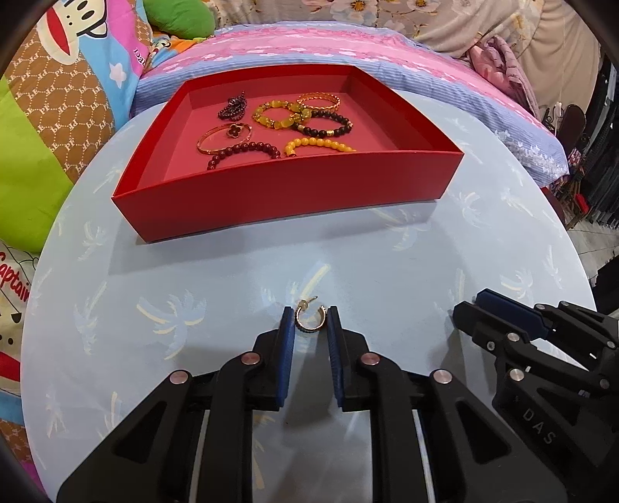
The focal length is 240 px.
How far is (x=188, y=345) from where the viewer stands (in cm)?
11.5

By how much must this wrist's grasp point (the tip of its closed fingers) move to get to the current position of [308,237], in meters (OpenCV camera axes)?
(0.000, -0.044, 0.025)

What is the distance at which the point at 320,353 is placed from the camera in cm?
11.8

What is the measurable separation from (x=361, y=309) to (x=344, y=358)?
0.056 metres

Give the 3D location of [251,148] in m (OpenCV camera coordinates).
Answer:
(-0.054, -0.096, 0.202)

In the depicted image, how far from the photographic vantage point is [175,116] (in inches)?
8.01

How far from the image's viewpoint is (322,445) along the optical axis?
91 mm

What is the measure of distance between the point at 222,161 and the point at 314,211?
4.14 inches

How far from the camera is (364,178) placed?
0.467 ft

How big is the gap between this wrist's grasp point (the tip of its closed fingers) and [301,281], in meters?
0.020

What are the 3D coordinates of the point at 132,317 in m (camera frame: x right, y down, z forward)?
(-0.115, 0.043, 0.119)

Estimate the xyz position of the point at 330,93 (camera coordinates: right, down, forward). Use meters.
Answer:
(0.030, -0.231, 0.292)

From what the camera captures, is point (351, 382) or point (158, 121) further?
point (158, 121)

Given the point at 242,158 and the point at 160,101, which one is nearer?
the point at 242,158

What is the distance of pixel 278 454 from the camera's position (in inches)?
3.45

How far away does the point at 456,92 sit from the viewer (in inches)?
13.83

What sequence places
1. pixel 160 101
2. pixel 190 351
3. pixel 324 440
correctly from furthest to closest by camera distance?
pixel 160 101, pixel 190 351, pixel 324 440

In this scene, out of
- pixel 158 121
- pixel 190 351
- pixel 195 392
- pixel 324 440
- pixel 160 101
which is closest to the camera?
pixel 195 392

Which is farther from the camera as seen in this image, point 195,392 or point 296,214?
point 296,214

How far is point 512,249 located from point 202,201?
25.1 centimetres

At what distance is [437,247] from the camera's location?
156 millimetres

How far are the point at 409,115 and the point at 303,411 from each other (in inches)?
9.72

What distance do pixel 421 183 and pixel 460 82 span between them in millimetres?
537

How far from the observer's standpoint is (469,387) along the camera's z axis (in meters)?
0.104

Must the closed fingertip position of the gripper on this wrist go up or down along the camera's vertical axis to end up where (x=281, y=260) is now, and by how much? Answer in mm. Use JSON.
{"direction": "up", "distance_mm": 29}

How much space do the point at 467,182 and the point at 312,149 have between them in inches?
6.42

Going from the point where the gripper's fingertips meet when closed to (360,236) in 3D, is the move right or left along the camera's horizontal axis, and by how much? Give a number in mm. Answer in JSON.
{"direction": "right", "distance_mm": 35}
